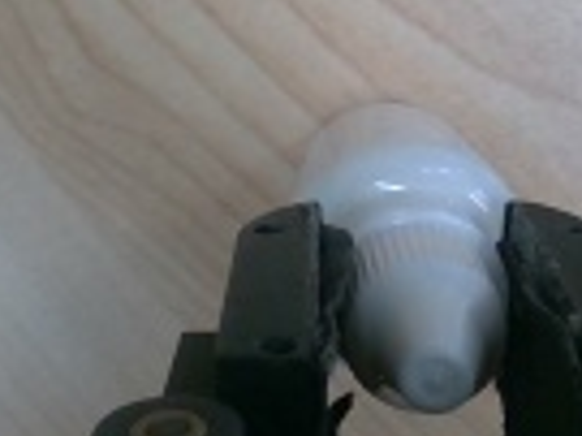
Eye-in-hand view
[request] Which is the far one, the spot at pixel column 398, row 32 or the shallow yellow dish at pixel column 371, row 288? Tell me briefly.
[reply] The camera can't see the shallow yellow dish from here.
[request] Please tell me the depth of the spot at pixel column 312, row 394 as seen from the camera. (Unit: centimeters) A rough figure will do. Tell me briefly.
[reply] That's 8 cm.
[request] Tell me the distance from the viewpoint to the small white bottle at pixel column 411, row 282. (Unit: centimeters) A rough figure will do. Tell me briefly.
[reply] Looks like 10 cm.
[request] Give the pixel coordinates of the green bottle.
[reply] I can't answer that: there isn't a green bottle in the photo.
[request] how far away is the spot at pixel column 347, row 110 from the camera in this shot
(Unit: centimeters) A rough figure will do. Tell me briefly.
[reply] Maybe 16 cm.
